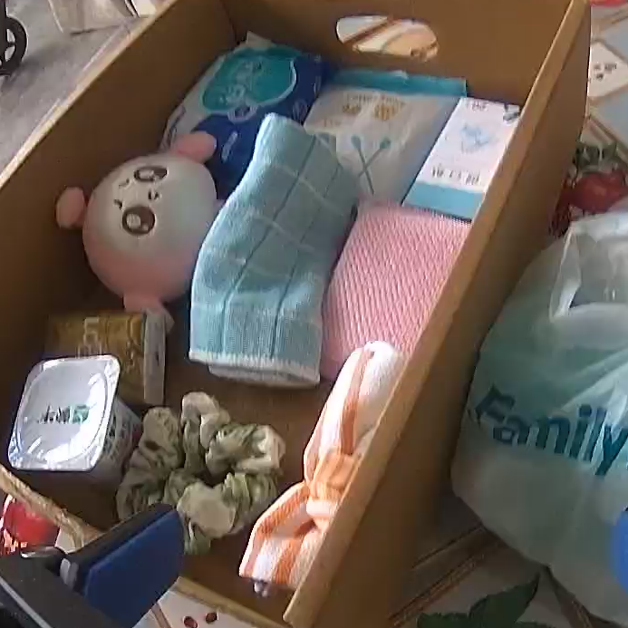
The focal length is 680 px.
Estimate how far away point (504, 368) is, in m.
0.294
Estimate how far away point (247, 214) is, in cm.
36.4
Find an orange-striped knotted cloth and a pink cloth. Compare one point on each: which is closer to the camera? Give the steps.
Orange-striped knotted cloth: at (320, 472), depth ≈ 31.6 cm
Pink cloth: at (388, 282), depth ≈ 37.2 cm
Depths: 31.6 < 37.2
Closer: orange-striped knotted cloth
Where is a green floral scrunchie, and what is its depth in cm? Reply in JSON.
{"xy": [202, 458], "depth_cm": 34.6}
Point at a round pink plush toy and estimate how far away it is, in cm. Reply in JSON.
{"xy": [148, 223], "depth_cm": 37.6}
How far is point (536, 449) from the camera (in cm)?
28.3
